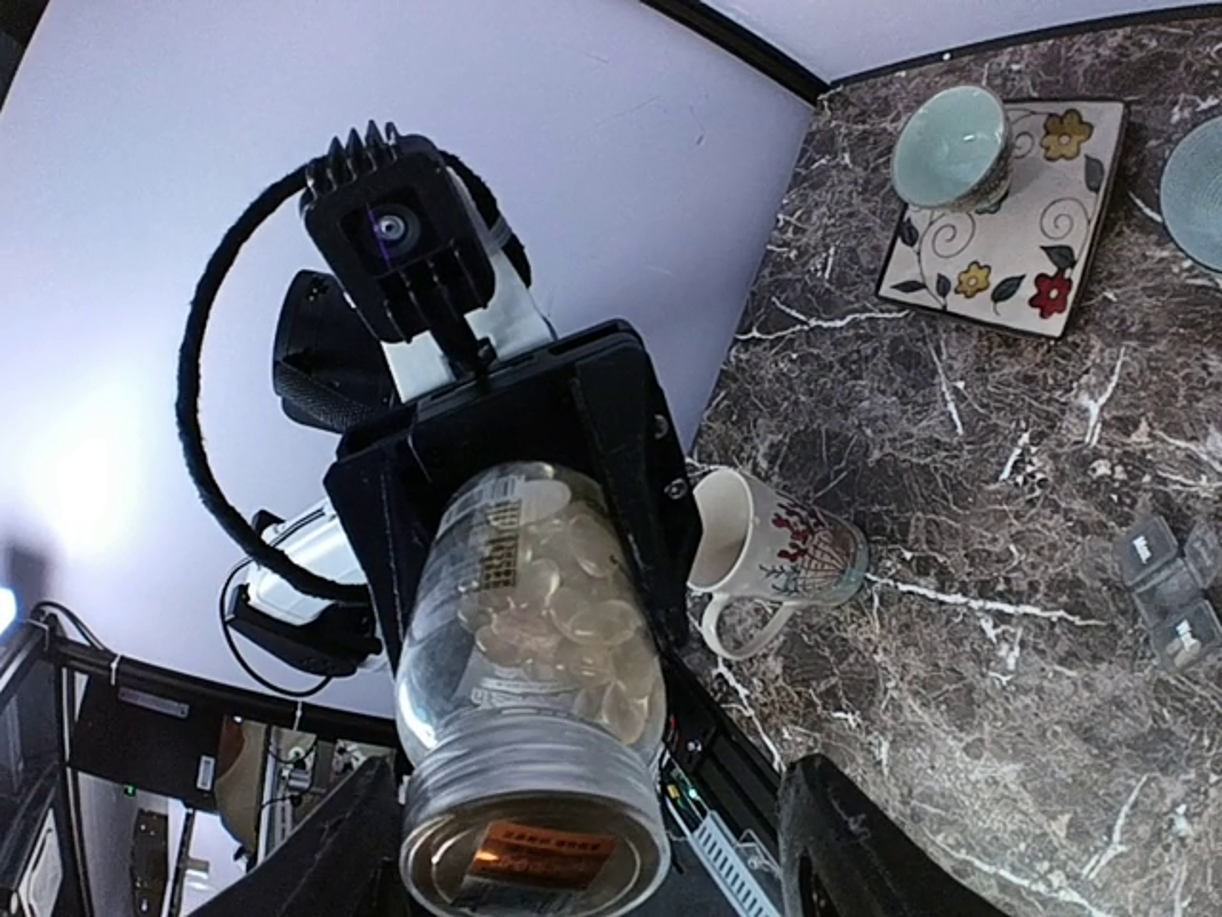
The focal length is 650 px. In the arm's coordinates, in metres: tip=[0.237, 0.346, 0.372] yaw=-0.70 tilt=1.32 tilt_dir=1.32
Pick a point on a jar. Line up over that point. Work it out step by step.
Jar: pixel (527, 686)
Going straight down, the gripper lands at: (595, 791)
Offset right in the image ≈ 0.003 m
Offset up in the image ≈ 0.015 m
Image right, in the arm's axes = (cos(yaw), sin(yaw)) = (cos(-0.70), sin(-0.70)) = (0.765, -0.644)
Image up, in the arm's axes = (-sin(yaw), cos(yaw)) = (0.644, 0.765)
Move = offset right · image right + offset up · image up = 0.003 · (0.765, -0.644) + 0.015 · (0.644, 0.765) = (0.012, 0.010) m
Target = tip + move = (0.237, 0.346) + (0.012, 0.010) = (0.249, 0.356) m
Length of the move = √(0.012² + 0.010²) = 0.016 m
Lined up before moving (within 0.02 m)? 0.016 < 0.02, so yes
